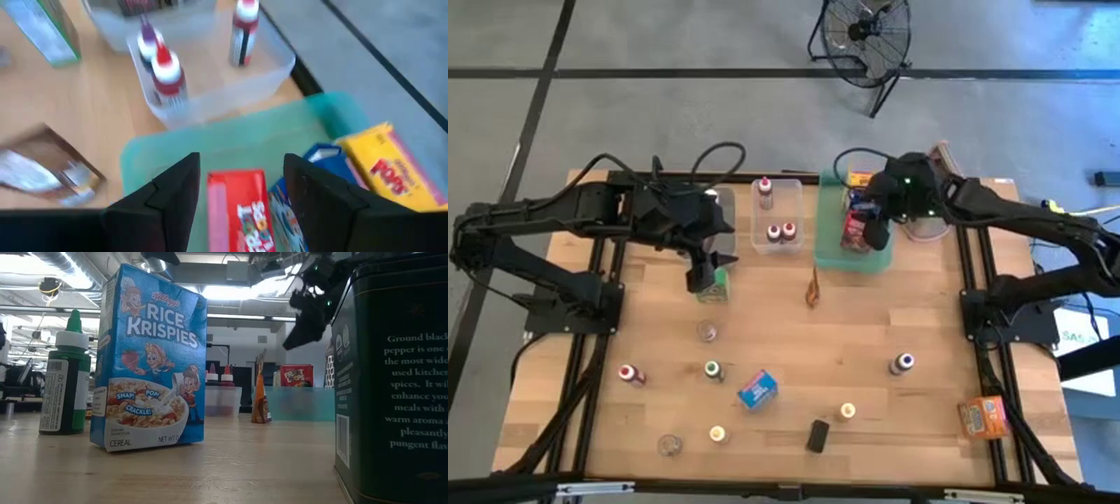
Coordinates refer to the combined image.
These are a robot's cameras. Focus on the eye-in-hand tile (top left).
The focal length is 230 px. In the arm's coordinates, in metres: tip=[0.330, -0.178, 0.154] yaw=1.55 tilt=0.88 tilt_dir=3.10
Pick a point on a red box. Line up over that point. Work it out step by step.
Red box: at (241, 210)
Going straight down, the gripper lands at: (238, 185)
Gap right in the picture ≈ 0.001 m
Gap up in the picture ≈ -0.016 m
Picture right, in the arm's axes = (cos(yaw), sin(yaw)) = (cos(1.55), sin(1.55)) = (0.021, 1.000)
Picture up, in the arm's axes = (-sin(yaw), cos(yaw)) = (-1.000, 0.021)
Move = gap right × picture right + gap up × picture up = 0.001 × (0.021, 1.000) + (-0.016) × (-1.000, 0.021) = (0.016, 0.001) m
Target = tip + move = (0.330, -0.178) + (0.016, 0.001) = (0.346, -0.177) m
Length of the move = √(0.016² + 0.001²) = 0.016 m
Lined up to begin with (within 0.02 m)? 0.016 < 0.02, so yes
